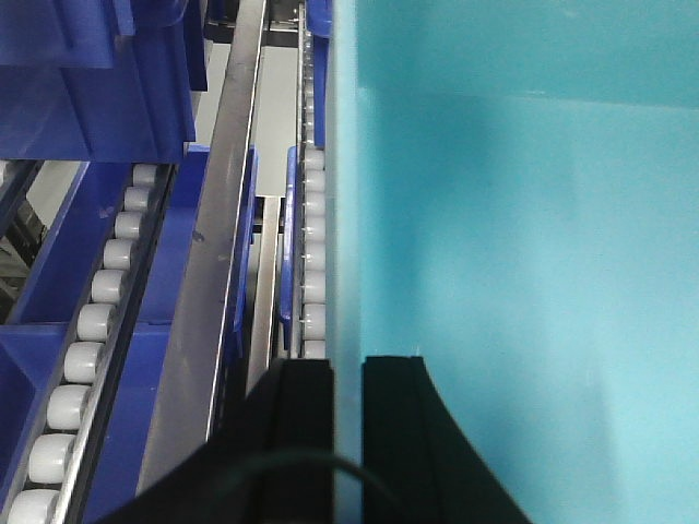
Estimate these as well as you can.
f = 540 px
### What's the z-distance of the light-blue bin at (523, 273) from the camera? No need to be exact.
20cm

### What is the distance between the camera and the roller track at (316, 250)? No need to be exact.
49cm

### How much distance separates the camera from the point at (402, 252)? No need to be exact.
21cm

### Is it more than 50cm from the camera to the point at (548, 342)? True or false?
false

